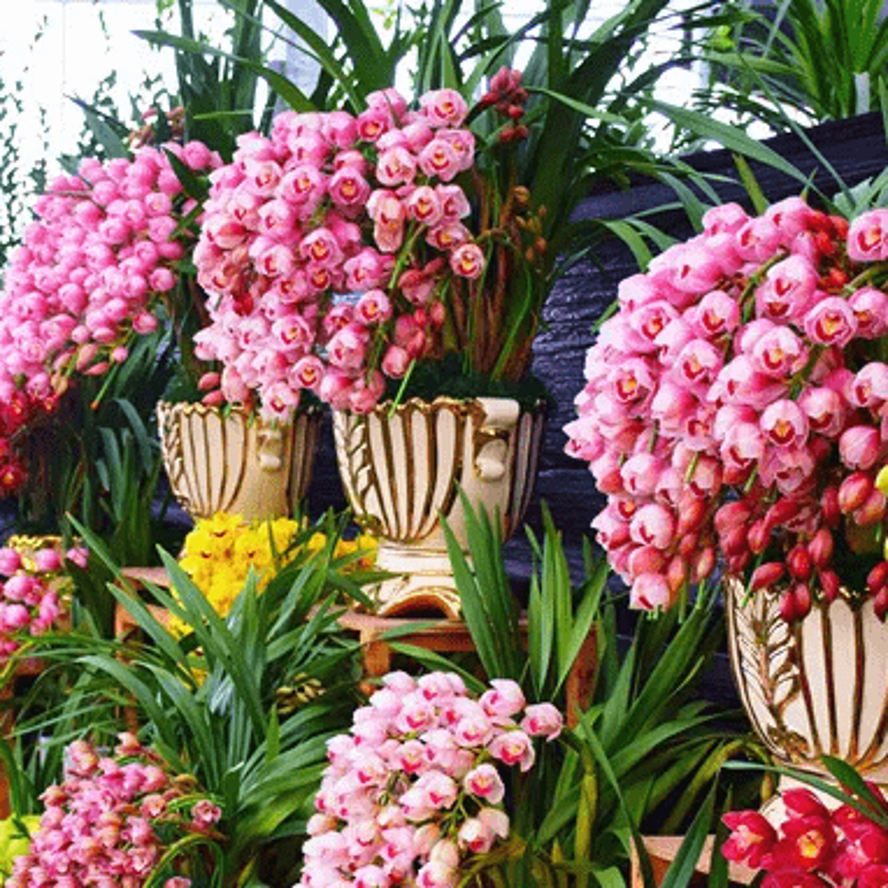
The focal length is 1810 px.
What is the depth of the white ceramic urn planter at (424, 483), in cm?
210.0
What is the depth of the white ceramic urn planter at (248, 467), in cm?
256.8
